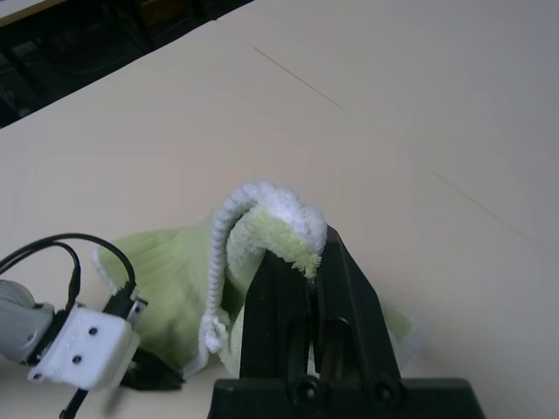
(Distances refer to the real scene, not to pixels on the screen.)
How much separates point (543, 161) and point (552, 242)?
10.7 centimetres

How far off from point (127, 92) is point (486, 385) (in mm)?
620

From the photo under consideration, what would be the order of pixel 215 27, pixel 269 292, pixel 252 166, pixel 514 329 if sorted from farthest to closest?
pixel 215 27, pixel 252 166, pixel 514 329, pixel 269 292

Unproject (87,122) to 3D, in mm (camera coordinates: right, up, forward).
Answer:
(-292, 136, 534)

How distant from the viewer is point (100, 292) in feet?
1.294

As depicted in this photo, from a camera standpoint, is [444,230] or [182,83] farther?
[182,83]

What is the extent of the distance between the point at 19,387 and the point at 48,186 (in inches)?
9.96

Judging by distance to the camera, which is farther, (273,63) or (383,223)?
(273,63)

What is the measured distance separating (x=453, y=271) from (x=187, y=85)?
477 mm

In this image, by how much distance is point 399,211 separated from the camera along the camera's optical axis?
40.2cm

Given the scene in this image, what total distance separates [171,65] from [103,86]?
0.395 ft

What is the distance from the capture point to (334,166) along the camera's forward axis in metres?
0.444

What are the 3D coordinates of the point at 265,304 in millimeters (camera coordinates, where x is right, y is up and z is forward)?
(-3, -25, 91)

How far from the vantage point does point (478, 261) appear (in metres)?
0.367

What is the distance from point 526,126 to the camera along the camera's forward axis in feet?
1.446

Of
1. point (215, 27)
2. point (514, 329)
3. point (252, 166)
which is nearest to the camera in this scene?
point (514, 329)

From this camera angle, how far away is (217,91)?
1.808 feet

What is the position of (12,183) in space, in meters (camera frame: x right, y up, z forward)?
(-0.374, 0.036, 0.485)

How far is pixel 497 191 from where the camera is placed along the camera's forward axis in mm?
403

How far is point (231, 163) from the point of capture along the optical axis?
463mm

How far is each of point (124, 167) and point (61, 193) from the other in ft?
0.296

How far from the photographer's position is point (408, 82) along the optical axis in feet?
1.684
